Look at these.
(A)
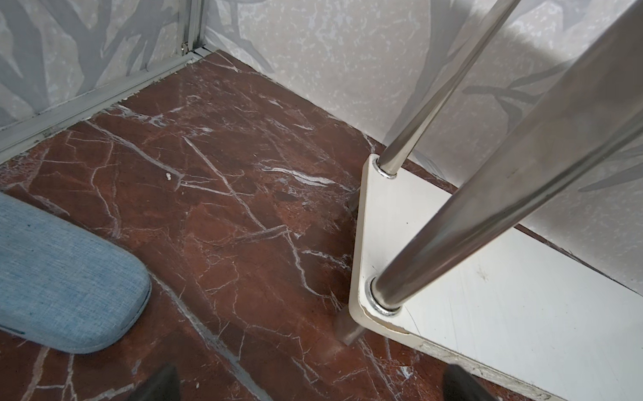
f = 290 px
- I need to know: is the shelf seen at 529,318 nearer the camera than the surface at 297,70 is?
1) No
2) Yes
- 2
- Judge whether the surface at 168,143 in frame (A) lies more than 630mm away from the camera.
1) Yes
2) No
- 2
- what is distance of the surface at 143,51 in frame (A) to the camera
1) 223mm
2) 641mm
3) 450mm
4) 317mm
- 3
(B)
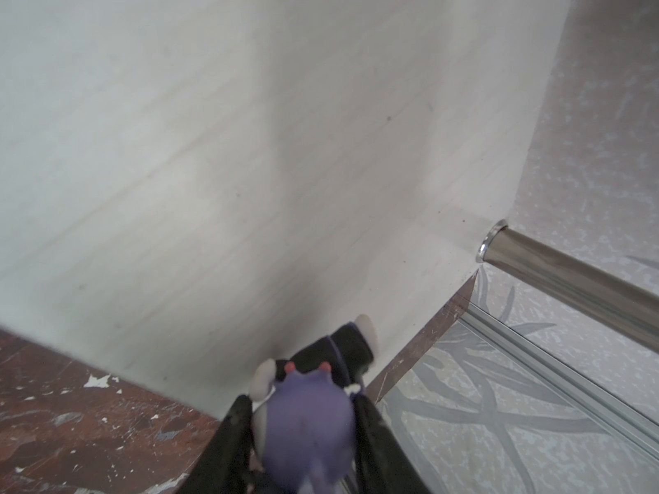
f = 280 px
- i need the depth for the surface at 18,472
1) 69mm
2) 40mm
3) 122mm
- 3
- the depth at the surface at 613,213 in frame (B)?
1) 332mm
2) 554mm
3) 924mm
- 1
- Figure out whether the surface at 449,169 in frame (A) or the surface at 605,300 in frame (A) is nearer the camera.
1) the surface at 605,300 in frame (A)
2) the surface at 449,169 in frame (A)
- 1
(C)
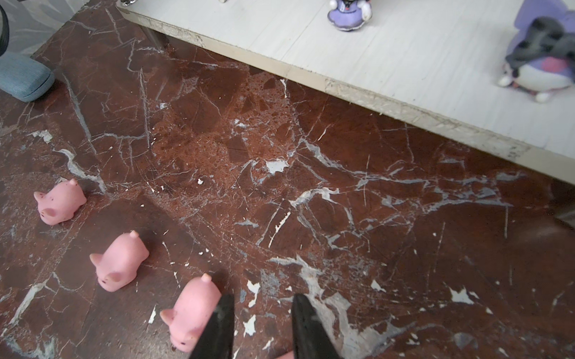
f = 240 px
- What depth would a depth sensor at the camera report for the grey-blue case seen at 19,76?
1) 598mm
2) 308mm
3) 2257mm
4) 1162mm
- 2
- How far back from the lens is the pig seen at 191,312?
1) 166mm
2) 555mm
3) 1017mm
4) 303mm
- 1
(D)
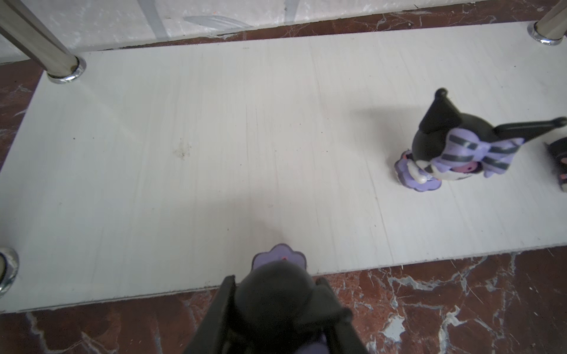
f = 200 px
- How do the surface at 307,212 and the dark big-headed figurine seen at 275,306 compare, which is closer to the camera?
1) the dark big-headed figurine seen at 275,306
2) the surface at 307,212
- 1
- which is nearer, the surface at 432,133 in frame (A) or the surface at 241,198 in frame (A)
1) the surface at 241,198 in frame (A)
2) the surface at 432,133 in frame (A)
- 1
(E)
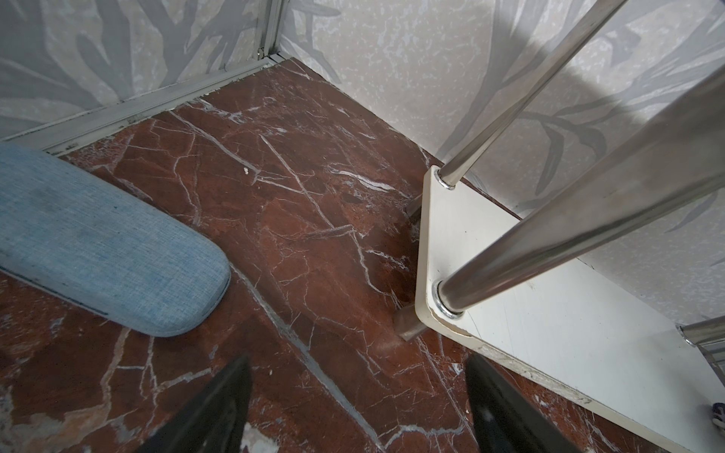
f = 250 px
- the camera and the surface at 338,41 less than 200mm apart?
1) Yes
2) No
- 2
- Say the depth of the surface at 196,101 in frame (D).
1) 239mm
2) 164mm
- 1
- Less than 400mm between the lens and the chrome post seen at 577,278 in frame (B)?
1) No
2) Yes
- 2
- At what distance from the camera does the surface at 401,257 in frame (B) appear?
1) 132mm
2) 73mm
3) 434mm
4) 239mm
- 1
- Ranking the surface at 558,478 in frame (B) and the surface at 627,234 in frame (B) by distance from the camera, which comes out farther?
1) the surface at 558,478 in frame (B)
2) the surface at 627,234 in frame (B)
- 1
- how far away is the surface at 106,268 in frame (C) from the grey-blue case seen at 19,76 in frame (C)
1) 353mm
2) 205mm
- 1
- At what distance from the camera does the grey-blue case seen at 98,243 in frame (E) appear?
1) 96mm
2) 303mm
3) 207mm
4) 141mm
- 4
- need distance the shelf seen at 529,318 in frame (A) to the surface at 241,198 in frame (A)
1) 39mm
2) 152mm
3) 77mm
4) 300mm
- 4
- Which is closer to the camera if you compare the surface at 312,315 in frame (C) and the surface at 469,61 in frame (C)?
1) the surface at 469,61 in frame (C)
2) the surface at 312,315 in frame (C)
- 2
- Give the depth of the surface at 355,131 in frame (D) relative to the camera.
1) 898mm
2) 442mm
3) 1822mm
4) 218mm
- 4
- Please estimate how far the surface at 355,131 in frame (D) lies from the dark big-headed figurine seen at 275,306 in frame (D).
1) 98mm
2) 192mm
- 2
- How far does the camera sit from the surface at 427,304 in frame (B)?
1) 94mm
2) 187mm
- 2
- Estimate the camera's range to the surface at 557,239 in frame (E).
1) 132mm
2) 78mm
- 1
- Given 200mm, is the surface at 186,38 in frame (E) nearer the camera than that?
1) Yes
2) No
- 2
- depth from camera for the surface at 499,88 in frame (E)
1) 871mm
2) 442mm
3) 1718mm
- 2
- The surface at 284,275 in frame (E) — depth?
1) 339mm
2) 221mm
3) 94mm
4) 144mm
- 2
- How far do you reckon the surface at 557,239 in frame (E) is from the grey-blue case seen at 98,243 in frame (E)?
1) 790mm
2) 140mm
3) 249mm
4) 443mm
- 3
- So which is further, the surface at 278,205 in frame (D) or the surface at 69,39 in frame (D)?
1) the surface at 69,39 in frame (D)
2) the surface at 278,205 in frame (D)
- 1
